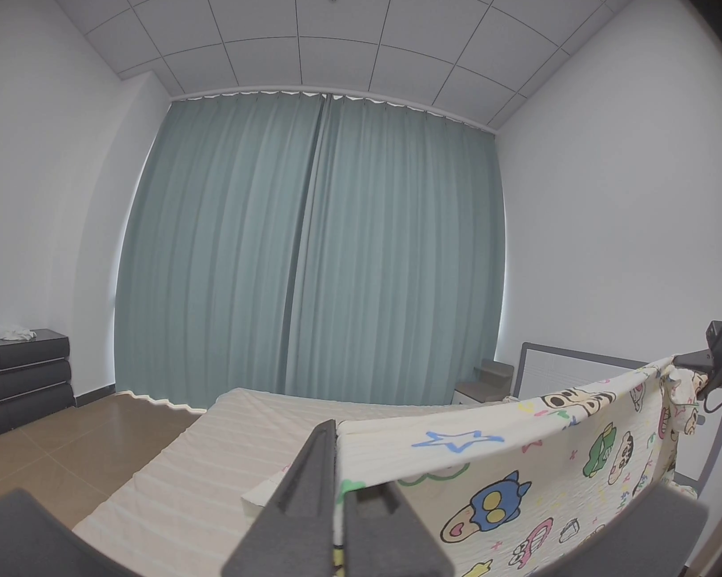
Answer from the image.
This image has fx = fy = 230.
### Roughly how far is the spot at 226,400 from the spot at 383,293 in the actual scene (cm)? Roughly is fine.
Straight line: 121 cm.

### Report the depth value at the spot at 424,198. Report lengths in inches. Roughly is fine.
I'd estimate 71 in.

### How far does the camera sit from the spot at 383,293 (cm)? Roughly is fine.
Depth: 164 cm.

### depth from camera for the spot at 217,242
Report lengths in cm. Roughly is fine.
Somewhere near 151 cm.

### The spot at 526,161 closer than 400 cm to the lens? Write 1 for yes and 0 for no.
1

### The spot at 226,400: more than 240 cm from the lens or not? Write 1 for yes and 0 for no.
0

